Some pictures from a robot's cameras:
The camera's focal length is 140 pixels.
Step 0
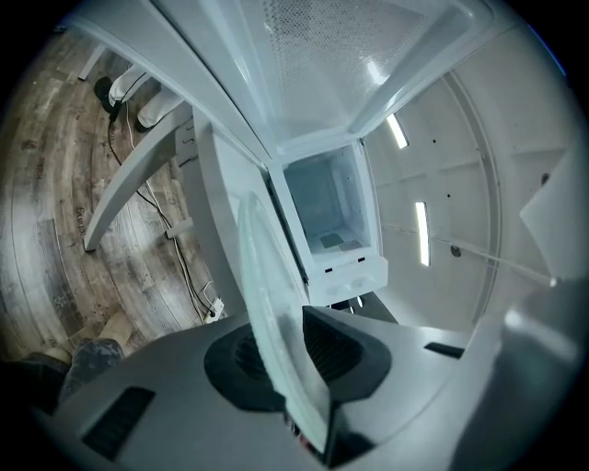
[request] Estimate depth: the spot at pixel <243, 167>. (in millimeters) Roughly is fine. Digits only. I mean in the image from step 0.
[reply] 188
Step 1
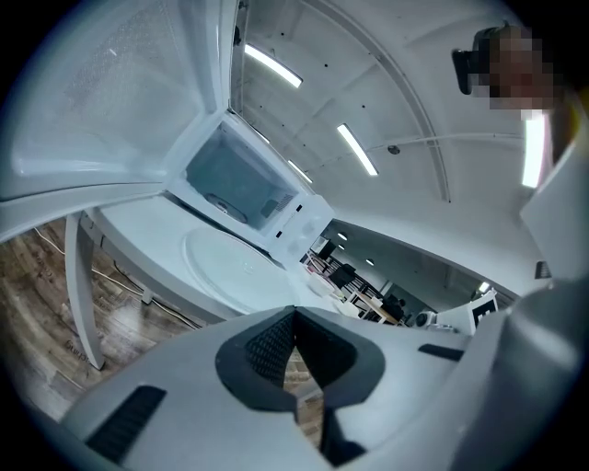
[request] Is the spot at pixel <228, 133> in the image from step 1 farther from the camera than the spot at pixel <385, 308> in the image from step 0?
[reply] No.
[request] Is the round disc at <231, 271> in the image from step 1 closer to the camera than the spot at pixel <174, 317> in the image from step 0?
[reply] Yes.
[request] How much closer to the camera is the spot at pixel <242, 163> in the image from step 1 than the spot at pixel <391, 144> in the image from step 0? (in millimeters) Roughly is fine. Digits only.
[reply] 2195
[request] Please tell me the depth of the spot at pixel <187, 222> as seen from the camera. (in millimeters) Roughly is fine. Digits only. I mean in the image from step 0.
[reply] 677
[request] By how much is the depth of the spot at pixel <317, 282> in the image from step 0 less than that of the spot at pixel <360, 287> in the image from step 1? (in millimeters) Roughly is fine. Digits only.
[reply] 2447
